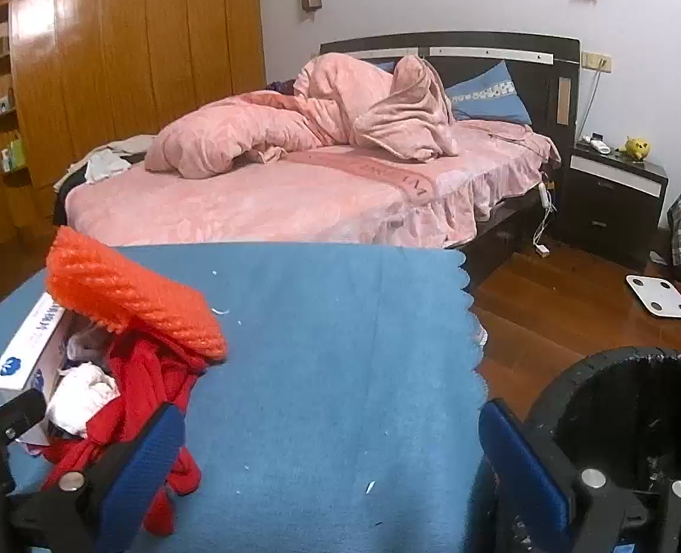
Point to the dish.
I'd need a view that shows the dish, and this one doesn't.
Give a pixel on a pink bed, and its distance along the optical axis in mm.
(x=300, y=189), 807 millimetres
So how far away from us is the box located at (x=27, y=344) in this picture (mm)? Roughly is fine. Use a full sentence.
Relative to the camera, the box located at (x=27, y=344) sits at a depth of 168 millimetres.
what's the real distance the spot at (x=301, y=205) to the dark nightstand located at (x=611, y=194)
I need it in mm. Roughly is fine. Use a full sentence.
The spot at (x=301, y=205) and the dark nightstand located at (x=611, y=194) sit about 1436 millimetres from each other.
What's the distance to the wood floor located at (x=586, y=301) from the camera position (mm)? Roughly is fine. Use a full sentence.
Measured from the camera, the wood floor located at (x=586, y=301) is 1164 millimetres away.
